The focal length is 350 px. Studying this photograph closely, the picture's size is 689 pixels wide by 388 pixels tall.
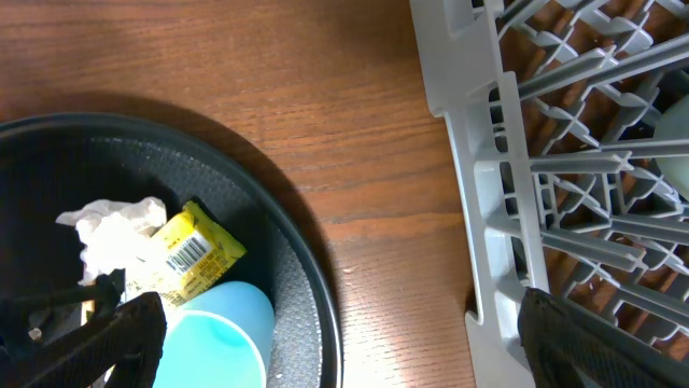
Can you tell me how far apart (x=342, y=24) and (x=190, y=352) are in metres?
0.258

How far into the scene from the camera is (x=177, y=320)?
8.26 inches

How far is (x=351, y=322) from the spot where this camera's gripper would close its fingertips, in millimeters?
192

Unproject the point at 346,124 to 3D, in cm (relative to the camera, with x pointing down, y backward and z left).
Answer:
(-5.1, -26.5, -0.4)

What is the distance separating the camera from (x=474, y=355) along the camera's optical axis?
0.270 meters

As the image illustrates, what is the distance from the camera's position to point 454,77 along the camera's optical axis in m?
0.208

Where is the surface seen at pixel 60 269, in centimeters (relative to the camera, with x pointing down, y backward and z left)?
(5.9, -26.4, 21.5)

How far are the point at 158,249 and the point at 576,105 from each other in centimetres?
30.9

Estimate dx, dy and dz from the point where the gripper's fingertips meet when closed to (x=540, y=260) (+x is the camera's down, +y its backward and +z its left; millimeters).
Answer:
(-2, -74, -98)

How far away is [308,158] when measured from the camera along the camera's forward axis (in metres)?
0.266

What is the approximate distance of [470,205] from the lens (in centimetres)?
22.2

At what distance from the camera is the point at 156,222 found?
24.3 cm

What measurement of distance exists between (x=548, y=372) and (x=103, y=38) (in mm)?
328

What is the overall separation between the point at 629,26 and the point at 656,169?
0.331ft

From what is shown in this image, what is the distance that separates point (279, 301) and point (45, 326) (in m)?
0.158

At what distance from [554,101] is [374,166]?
14.4 centimetres

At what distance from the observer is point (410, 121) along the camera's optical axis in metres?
0.265

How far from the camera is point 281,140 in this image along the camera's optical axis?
0.265m

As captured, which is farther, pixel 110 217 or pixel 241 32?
pixel 241 32

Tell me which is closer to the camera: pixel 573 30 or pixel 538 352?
pixel 538 352

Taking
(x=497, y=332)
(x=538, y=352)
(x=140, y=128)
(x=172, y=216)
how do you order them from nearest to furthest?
(x=538, y=352) → (x=497, y=332) → (x=140, y=128) → (x=172, y=216)

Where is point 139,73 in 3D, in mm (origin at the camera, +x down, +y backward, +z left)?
(-89, -261, 152)

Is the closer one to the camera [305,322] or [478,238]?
[478,238]

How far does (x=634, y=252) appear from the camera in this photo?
0.585ft

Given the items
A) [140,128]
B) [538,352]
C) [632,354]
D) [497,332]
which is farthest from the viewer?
[140,128]

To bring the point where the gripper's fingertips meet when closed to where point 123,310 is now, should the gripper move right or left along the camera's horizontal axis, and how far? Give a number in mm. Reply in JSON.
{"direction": "left", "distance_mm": 50}

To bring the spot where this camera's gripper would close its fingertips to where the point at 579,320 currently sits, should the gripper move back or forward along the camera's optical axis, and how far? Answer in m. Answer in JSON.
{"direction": "back", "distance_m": 0.021}
